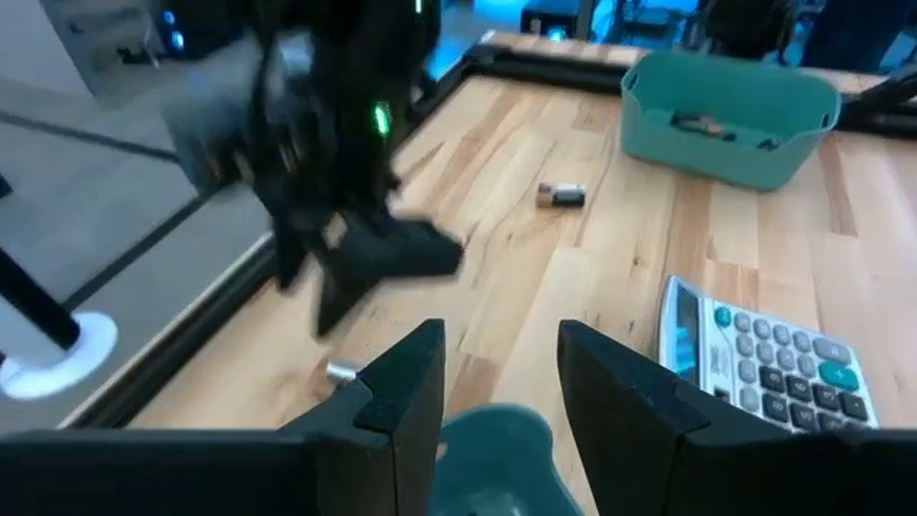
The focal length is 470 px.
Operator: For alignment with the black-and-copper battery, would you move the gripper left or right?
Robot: Right.
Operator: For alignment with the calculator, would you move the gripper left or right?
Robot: Right.
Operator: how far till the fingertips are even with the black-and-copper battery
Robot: ~0.37 metres.
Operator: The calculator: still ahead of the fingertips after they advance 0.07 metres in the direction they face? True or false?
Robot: True.
